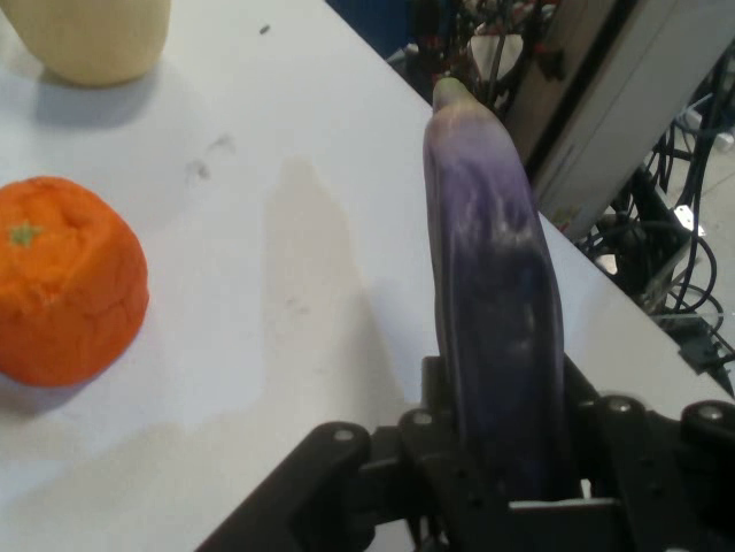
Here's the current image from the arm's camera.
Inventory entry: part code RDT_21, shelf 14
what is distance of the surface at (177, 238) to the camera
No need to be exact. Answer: 29 centimetres.
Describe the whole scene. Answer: A black robotic gripper holds a dark purple eggplant upright above a white tabletop. An orange sits on the left, and part of a smooth cream-coloured object is visible at the top left. Beyond the table edge there are tangled cables and equipment.
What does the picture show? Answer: A black gripper holds a purple eggplant over a white surface, with an orange nearby.
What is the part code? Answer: RDT_21
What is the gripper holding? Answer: The gripper is holding a purple eggplant.
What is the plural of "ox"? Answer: Oxen
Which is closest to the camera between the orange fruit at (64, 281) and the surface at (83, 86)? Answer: The orange fruit at (64, 281).
